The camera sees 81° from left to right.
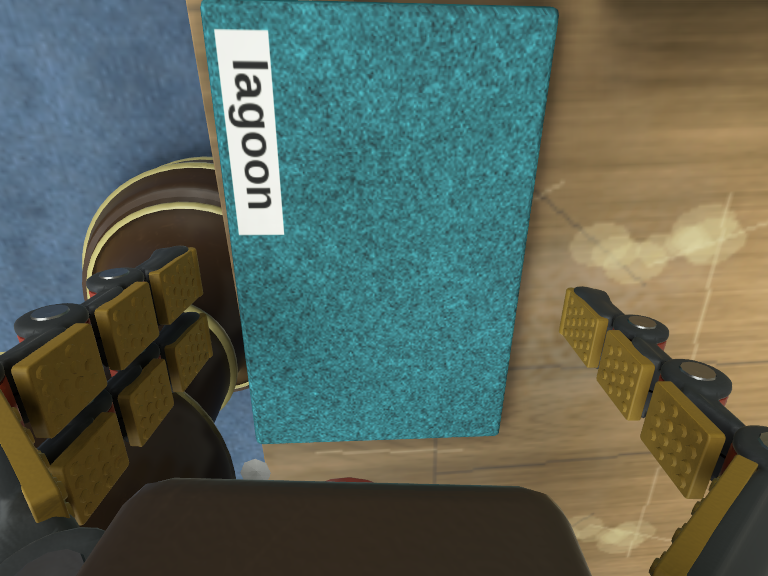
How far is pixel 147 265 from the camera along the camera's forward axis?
14.1 centimetres

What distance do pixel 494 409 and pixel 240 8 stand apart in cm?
20.9

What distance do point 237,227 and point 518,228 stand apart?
0.120 m

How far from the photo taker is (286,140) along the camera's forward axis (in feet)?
0.577

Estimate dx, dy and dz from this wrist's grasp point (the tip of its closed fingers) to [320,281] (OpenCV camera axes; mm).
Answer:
(-28, -9, 32)

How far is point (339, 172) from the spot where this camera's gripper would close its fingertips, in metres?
0.057

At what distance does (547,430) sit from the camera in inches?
10.04

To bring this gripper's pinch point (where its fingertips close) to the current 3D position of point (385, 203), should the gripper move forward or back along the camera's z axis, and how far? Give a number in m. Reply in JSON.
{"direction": "forward", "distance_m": 0.019}

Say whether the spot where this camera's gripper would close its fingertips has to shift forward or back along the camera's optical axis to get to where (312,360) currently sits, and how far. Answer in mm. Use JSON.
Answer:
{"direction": "forward", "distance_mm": 48}

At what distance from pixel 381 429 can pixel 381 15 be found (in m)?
0.187

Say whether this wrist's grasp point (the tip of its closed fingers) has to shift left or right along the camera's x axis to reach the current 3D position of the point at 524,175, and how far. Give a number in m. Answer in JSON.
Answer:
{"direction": "right", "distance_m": 0.059}

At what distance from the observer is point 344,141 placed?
0.582ft

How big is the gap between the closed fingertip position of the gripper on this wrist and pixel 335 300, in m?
0.042

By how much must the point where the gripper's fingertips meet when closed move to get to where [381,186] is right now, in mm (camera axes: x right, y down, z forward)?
(-1, -48, 17)

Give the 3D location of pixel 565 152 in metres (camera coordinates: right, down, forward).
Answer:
(0.078, -0.058, 0.194)

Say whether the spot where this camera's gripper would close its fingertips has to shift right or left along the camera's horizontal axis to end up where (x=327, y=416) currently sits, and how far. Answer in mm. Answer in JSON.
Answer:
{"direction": "left", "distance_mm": 28}

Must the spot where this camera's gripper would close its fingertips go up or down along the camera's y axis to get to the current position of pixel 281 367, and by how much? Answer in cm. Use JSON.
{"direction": "down", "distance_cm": 3.2}

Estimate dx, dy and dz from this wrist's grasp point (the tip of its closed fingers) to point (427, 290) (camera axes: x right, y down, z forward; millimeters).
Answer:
(20, -5, 37)

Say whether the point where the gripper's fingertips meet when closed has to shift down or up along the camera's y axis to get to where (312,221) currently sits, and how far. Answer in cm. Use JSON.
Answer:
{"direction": "up", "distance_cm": 3.4}

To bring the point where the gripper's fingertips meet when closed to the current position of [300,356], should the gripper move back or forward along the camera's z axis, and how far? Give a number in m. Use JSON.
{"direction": "forward", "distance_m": 0.046}
